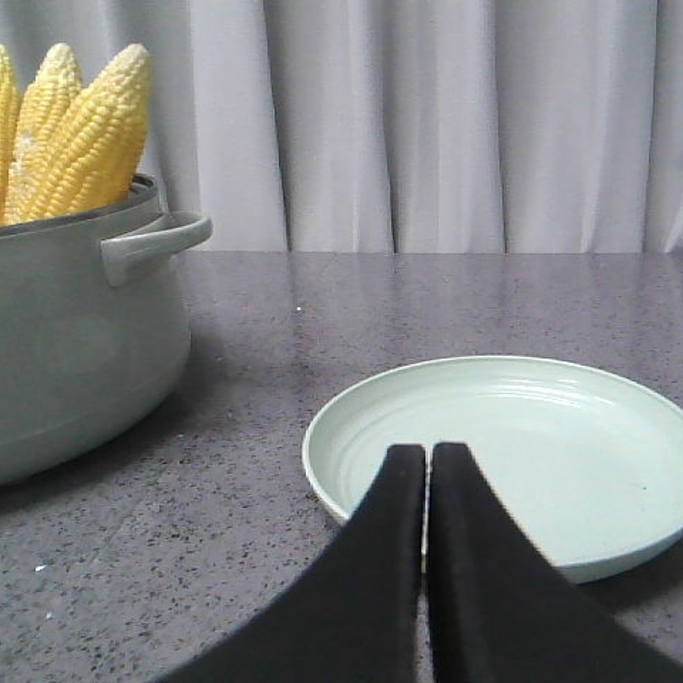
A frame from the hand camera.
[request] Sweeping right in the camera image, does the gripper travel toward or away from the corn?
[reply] away from
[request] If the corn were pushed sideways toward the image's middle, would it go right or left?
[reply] right
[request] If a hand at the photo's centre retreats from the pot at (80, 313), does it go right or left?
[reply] right
